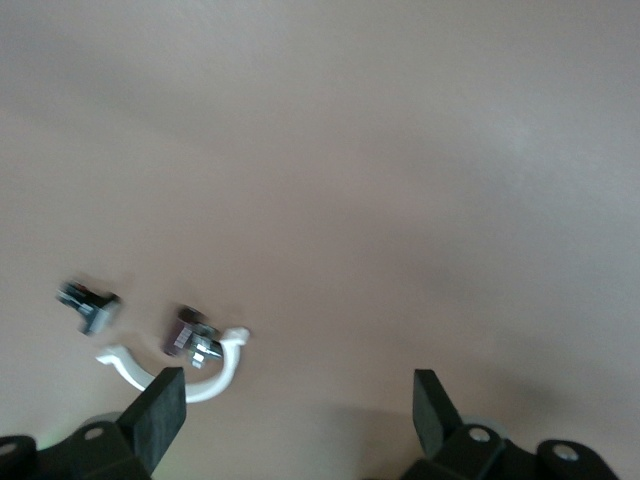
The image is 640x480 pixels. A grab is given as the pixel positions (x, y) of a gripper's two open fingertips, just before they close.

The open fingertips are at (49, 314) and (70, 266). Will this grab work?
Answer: No

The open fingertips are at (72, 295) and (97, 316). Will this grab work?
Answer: No

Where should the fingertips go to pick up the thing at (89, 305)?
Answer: [[93, 336], [101, 282]]

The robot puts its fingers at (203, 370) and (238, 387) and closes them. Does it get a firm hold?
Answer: Yes

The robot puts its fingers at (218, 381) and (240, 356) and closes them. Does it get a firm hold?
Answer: No

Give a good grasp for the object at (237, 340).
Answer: [[217, 363], [241, 374]]

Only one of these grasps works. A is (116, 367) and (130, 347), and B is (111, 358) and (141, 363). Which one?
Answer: A

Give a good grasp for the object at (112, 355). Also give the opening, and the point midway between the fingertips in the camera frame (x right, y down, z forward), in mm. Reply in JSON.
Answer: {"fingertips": [[108, 365], [143, 357]], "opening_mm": 54, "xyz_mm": [-266, 158, 519]}

